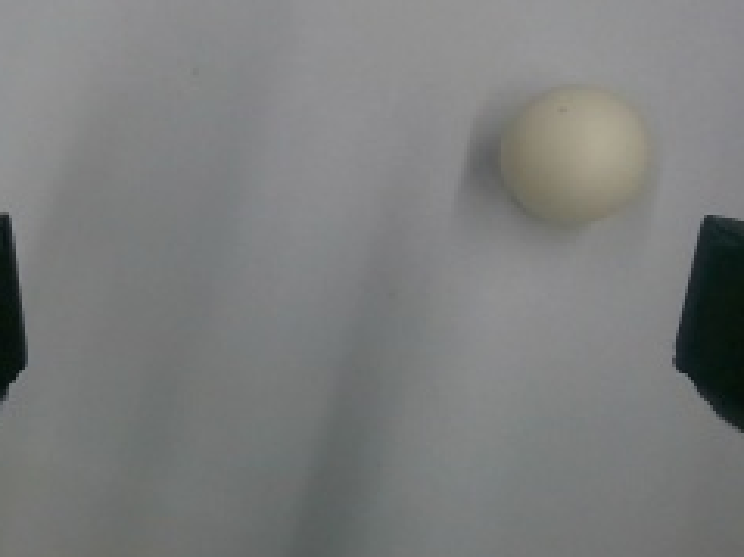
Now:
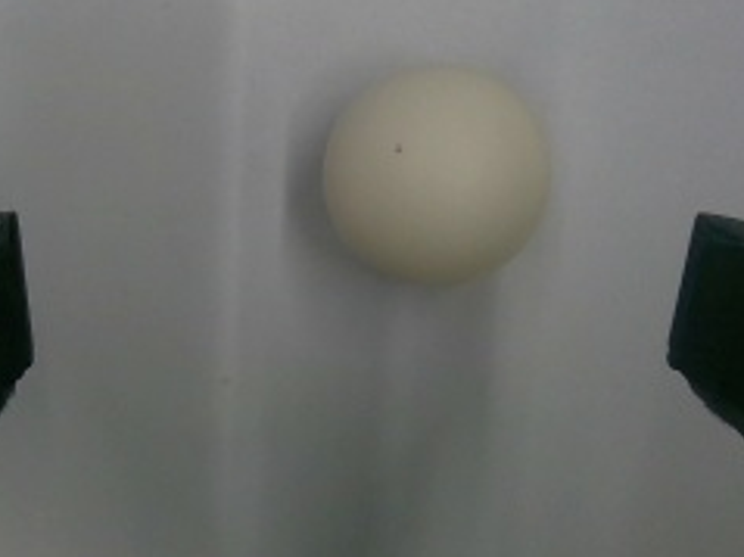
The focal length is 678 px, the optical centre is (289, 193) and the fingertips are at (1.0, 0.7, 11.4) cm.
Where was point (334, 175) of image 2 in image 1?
[508, 155]
